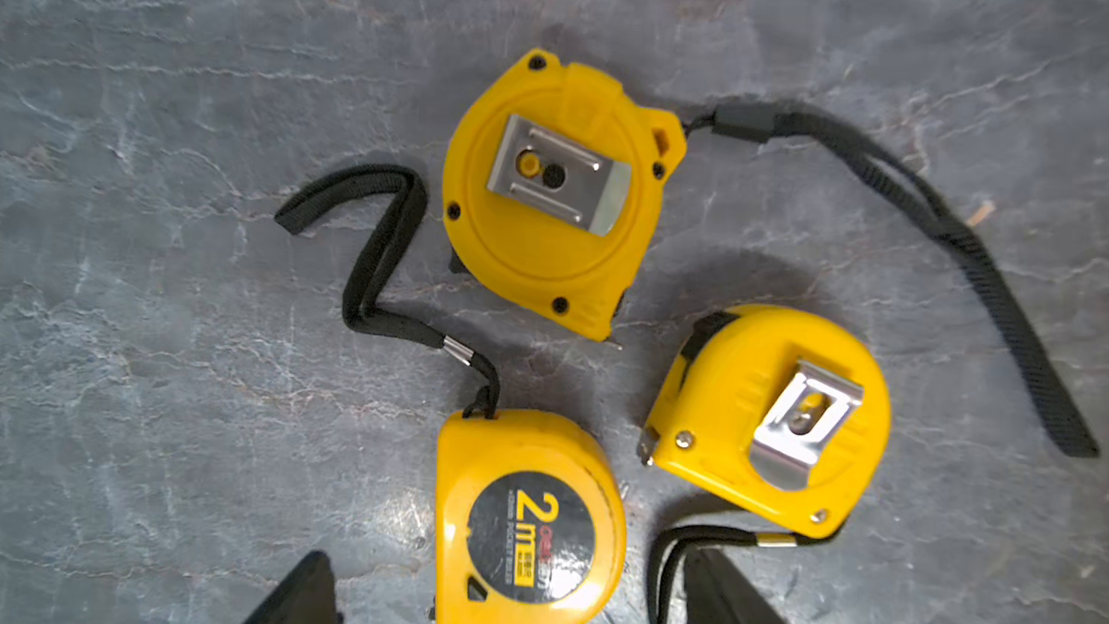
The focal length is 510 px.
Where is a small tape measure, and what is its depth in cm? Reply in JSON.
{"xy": [528, 501], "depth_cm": 13.9}
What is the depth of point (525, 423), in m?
0.143
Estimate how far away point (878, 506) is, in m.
0.161
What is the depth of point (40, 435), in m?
0.171
